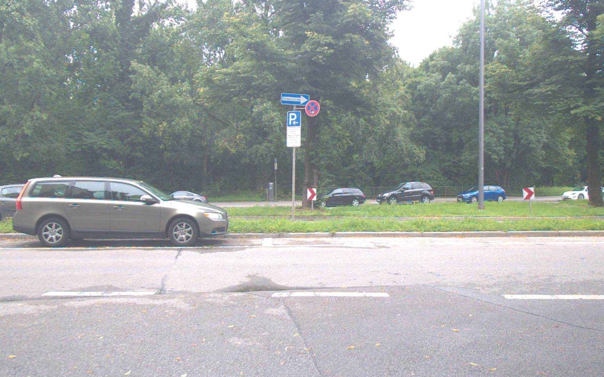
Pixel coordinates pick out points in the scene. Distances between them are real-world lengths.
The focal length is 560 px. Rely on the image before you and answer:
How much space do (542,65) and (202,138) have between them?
2983 cm

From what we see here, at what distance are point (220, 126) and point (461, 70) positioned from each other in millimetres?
23859

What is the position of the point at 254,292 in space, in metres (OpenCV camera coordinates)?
(-0.66, 1.38, 7.83)

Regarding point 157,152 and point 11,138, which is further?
point 157,152

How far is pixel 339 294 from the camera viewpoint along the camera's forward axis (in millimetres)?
7666

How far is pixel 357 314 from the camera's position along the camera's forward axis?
6.47 meters

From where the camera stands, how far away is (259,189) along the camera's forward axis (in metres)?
52.2

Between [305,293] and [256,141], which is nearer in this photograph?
[305,293]

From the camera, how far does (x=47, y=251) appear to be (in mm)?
12373

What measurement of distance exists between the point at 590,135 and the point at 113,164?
119 feet

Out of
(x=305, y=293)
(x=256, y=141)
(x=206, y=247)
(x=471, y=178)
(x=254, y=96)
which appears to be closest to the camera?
(x=305, y=293)

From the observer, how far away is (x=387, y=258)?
1129cm

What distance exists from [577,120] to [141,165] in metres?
35.9

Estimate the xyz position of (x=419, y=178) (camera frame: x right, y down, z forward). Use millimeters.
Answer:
(11924, -990, 56793)

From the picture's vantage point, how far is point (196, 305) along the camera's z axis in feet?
22.9

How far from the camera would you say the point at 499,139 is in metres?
51.5

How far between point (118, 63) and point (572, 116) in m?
37.5

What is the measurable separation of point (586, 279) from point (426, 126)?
4862cm

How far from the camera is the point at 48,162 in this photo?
44.9 m

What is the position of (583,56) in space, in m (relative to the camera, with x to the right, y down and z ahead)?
(14.52, -6.51, 28.67)

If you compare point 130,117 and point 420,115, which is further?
point 420,115

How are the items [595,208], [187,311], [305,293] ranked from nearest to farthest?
[187,311]
[305,293]
[595,208]

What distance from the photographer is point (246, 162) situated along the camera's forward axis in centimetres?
4864
